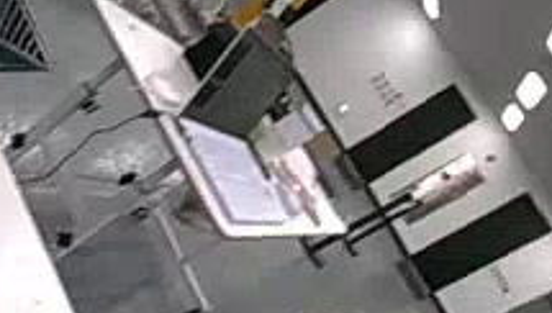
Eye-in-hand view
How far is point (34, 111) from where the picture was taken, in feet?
6.9 ft.
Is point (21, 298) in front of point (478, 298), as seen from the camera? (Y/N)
Y.
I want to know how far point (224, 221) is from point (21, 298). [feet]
2.1 ft.
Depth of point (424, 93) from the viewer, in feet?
28.3 ft.
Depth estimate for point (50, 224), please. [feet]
5.8 ft.
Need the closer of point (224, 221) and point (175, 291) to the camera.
Point (224, 221).
